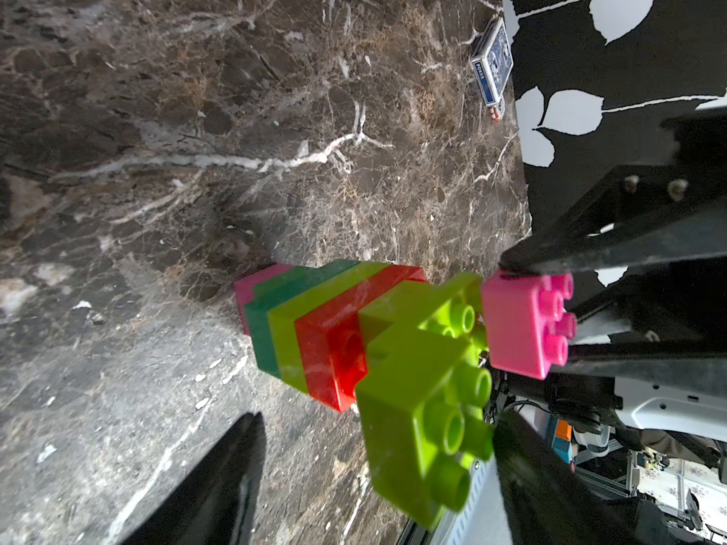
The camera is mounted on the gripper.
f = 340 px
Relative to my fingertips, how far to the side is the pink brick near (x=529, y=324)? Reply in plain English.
The side offset from the fingertips to the pink brick near (x=529, y=324) works out to 5.3 cm right.
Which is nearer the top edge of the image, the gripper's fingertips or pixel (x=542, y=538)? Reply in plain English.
The gripper's fingertips are closer to the top edge than pixel (x=542, y=538).
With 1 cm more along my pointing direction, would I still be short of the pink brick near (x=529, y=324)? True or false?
True
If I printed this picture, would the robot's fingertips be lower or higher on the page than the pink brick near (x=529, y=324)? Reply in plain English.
In the picture, the robot's fingertips appear lower than the pink brick near (x=529, y=324).
